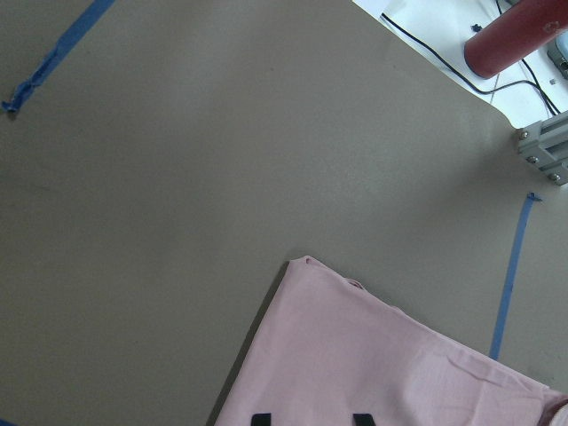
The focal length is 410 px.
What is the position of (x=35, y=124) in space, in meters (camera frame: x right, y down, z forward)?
(-0.150, -0.055, 0.249)

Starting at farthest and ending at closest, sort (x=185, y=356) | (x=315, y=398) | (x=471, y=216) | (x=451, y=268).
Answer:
(x=471, y=216), (x=451, y=268), (x=315, y=398), (x=185, y=356)

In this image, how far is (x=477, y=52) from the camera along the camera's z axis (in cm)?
56.9

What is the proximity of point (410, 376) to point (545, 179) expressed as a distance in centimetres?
26.3

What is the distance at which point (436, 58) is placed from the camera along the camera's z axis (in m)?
0.56

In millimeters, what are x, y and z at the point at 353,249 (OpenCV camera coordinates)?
(53, 26, 317)

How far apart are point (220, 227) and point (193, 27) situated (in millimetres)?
152

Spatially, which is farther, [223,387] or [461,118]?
[461,118]

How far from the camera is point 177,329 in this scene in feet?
0.83

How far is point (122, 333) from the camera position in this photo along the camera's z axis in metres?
0.24

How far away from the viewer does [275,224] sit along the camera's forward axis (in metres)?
0.30

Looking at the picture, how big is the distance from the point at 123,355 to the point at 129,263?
0.05 meters

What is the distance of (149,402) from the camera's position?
238mm

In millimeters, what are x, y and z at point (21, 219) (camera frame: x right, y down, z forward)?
(-149, 2, 234)

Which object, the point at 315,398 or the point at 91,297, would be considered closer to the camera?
the point at 91,297

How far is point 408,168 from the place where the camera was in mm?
358

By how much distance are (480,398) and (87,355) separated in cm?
29.4

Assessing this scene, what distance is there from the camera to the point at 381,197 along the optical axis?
13.32 inches

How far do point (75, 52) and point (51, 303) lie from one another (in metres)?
0.16

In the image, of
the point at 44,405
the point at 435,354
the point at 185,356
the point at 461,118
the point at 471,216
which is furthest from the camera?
the point at 461,118

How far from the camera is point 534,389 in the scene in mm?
355

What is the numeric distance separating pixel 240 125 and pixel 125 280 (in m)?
0.13
